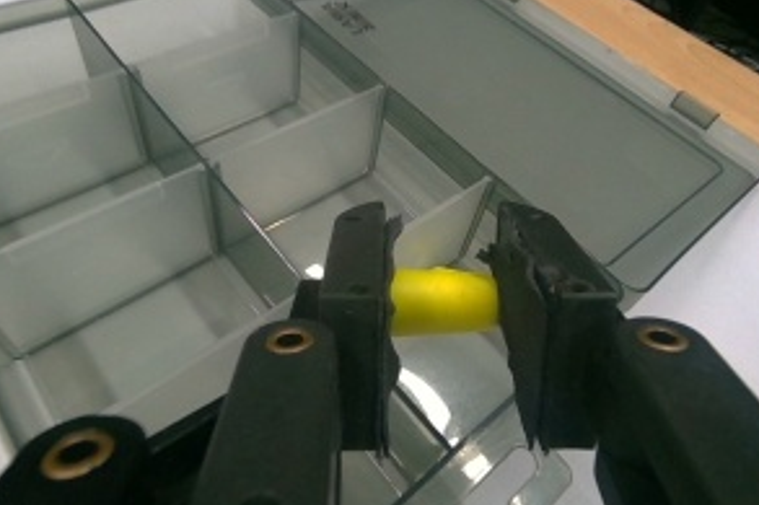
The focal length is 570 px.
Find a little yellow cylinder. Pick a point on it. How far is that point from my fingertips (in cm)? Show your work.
Where the fingertips would meet: at (437, 245), depth ≈ 11.2 cm
Little yellow cylinder: at (444, 296), depth ≈ 8.8 cm
Forward = object depth - fingertip depth = 8.8 - 11.2 = -2.4 cm
Right of the fingertips ≈ -0.1 cm
Down from the fingertips ≈ 0.7 cm
Straight-line distance = √(forward² + right² + down²) = √((-2.4)² + (-0.1)² + 0.7²) = 2.5 cm
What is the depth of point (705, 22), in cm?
169.8
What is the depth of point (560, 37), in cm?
28.7
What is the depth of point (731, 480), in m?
0.048
